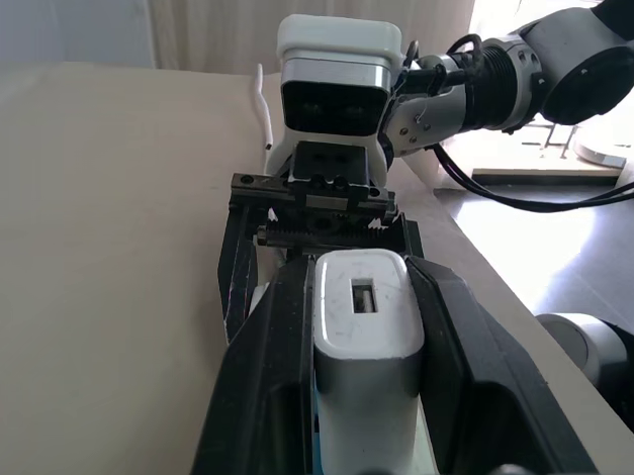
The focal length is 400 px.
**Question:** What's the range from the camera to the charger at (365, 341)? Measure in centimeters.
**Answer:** It's roughly 8 cm from the lens.

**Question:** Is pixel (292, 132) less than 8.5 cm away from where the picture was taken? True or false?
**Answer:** False

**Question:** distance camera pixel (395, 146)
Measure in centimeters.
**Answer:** It's roughly 28 cm from the lens.

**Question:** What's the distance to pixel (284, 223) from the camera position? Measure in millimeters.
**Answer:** The camera is 185 mm from pixel (284, 223).

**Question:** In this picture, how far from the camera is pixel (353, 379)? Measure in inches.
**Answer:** Close to 3 in.

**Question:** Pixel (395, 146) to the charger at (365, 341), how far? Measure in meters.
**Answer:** 0.22 m or so.

